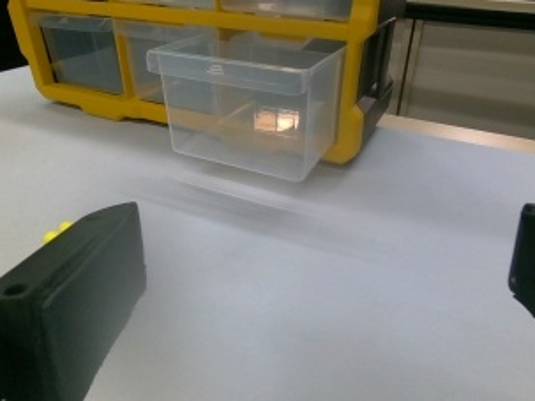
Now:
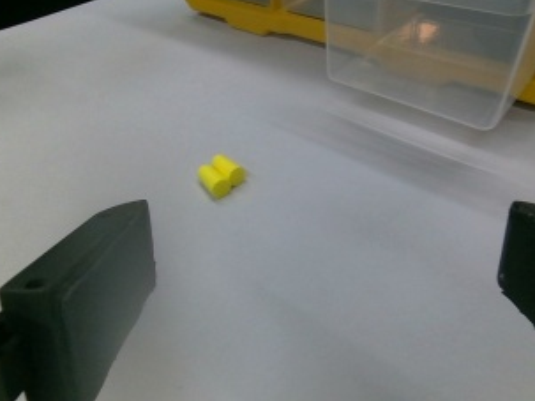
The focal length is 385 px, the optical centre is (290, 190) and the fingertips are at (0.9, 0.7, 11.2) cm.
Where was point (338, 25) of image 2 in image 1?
[183, 109]
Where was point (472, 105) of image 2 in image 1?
[290, 165]
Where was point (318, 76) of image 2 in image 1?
[170, 153]
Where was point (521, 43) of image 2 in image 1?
[307, 115]
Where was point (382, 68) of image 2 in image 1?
[223, 142]
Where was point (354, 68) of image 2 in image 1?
[196, 142]
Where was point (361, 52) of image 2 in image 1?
[203, 130]
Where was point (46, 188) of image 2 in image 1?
out of view
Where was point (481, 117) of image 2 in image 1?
[296, 173]
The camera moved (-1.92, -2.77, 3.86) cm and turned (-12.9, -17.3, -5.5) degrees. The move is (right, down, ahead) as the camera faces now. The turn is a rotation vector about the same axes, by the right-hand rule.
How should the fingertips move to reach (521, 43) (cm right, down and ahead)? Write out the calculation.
Match in image 1: (307, 115)
Lens distortion: small
Without the rotation = (307, 115) rotated by (12.9, 17.3, 5.5) degrees = (448, 18)
Shift in x = 448 - 521 = -73 px
Pixels from centre = 448 - 290 = 158 px
Depth = (focal length * move right - pixels from centre * move ahead) / shift = (385 * (-1.92) - 158 * 3.86) / (-73) = (-739.2 - 609.88) / (-73) = -1349.08 / (-73) = 18.5 cm
Right of the camera = (x - centre x) * depth / focal length = (521 - 290) * 18.5 / 385 = 11.1 cm
Down from the camera = (y - centre y) * depth / focal length = (43 - 190) * 18.5 / 385 = -7.1 cm
From the fingertips = (right, down, depth) - fingertips = (11.1, -7.1, 18.5) - (0.9, 0.7, 11.2) = (10.2, -7.8, 7.3) cm
Would the fingertips close on that exact spot? no
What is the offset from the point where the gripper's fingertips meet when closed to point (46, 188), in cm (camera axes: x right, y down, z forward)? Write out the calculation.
Match in image 1: out of view, so can't triangulate
Depth by eye ~ 24.2 cm
Right of the camera ~ -15.5 cm
Down from the camera ~ -0.1 cm
From the fingertips = (right, down, depth) - fingertips = (-15.5, -0.1, 24.2) - (0.9, 0.7, 11.2) = (-16.4, -0.8, 13.0) cm
Would the fingertips close on that exact spot? no
